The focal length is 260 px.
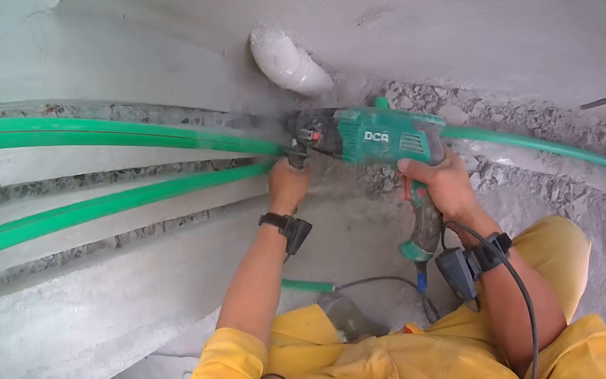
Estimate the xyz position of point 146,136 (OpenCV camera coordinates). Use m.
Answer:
(-0.191, -0.066, 0.273)

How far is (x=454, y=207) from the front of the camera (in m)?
0.27

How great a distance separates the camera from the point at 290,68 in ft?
1.34

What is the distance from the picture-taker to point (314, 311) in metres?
0.52

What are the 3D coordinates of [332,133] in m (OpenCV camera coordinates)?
(0.047, -0.089, 0.412)

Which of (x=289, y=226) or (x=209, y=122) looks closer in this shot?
(x=289, y=226)

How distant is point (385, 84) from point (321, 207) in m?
0.35

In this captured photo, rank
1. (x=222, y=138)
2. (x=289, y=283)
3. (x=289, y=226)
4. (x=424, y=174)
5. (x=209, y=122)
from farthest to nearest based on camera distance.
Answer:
1. (x=289, y=283)
2. (x=209, y=122)
3. (x=289, y=226)
4. (x=222, y=138)
5. (x=424, y=174)

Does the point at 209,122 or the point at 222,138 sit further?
the point at 209,122

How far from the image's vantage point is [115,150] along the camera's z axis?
29.6 centimetres

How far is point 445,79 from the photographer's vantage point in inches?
18.76

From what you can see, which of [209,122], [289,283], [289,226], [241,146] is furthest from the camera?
[289,283]

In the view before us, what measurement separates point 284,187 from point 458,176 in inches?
11.49

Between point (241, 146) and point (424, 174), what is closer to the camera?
point (424, 174)

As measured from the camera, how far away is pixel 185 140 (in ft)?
1.02

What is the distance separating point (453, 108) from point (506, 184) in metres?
0.24

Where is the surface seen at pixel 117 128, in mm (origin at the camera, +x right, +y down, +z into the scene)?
(-216, -73, 241)

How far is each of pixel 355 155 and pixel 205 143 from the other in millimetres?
218

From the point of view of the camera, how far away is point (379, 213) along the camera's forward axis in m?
0.59

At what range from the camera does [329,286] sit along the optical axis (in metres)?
0.67

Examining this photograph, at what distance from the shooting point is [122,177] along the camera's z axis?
0.35 m

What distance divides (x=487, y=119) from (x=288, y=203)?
0.51 meters

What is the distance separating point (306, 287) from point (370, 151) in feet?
1.62
